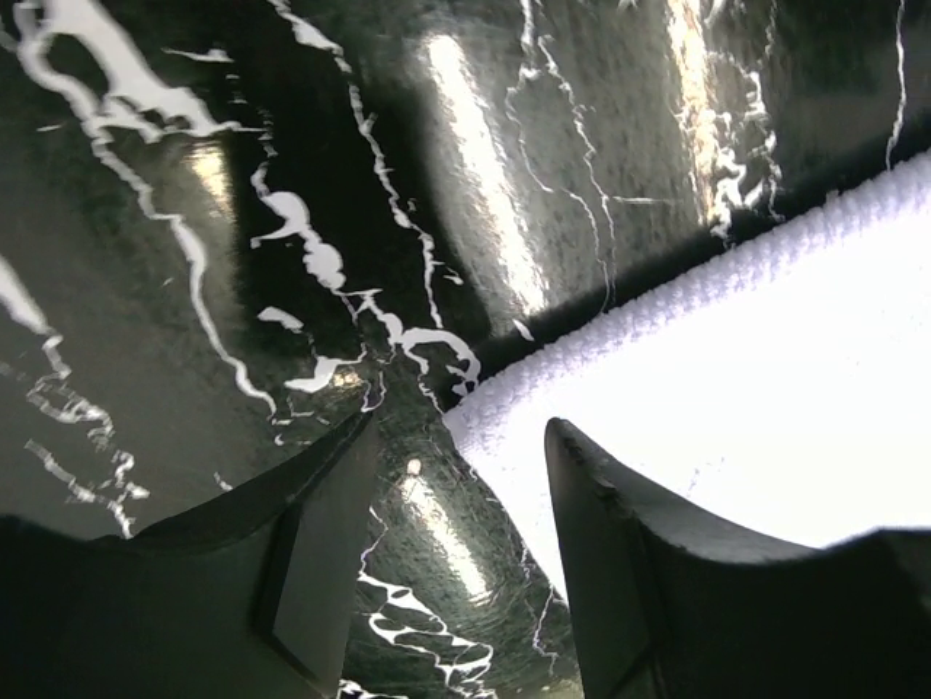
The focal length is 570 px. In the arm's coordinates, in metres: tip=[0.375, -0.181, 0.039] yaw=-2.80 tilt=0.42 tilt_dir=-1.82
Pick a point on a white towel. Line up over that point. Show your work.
White towel: at (761, 385)
Where the gripper would land: (439, 374)
Gap right in the picture ≈ 0.114 m
Gap up in the picture ≈ -0.015 m
Picture right, in the arm's axes = (cos(yaw), sin(yaw)) = (cos(-2.80), sin(-2.80)) = (-0.942, -0.335)
Picture up, in the arm's axes = (-sin(yaw), cos(yaw)) = (0.335, -0.942)
Move = gap right × picture right + gap up × picture up = 0.114 × (-0.942, -0.335) + (-0.015) × (0.335, -0.942) = (-0.112, -0.024) m
Target = tip + move = (0.375, -0.181) + (-0.112, -0.024) = (0.263, -0.205) m
Distance to move = √((-0.112)² + (-0.024)²) = 0.115 m
Lined up before moving (within 0.02 m)? 0.115 ≥ 0.02, so no
